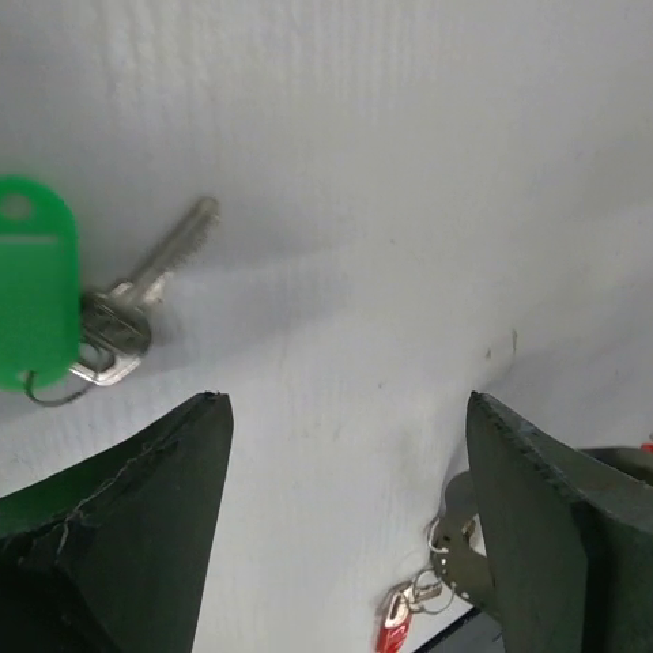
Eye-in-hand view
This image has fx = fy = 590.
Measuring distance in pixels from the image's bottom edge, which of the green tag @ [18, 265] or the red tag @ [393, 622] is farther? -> the green tag
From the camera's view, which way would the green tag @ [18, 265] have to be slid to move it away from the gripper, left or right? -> left
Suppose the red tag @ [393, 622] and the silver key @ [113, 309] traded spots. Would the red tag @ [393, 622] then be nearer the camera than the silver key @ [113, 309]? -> yes
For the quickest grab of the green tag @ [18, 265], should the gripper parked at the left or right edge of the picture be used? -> left
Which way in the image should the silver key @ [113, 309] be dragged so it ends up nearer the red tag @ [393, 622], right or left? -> right
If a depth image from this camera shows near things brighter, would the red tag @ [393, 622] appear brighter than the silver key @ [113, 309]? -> no
